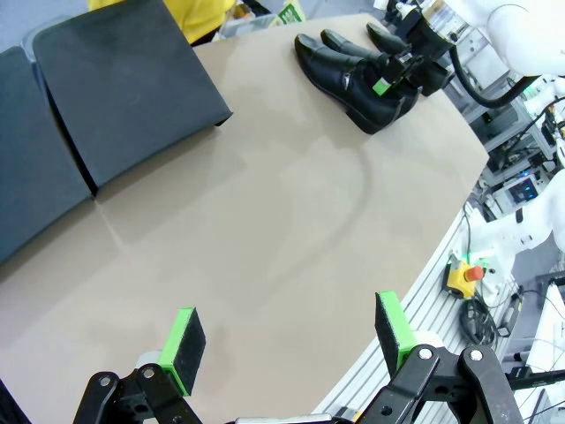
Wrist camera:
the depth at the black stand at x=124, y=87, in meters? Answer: 0.356
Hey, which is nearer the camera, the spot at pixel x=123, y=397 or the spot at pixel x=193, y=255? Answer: spot at pixel x=123, y=397
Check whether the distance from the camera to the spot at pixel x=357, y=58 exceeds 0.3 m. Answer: yes
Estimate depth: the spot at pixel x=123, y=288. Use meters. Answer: 0.360
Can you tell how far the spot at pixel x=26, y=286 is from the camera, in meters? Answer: 0.304
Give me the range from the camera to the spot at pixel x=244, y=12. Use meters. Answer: 1.733
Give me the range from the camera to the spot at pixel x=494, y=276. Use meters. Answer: 0.800
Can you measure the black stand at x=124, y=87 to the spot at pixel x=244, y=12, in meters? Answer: 1.778
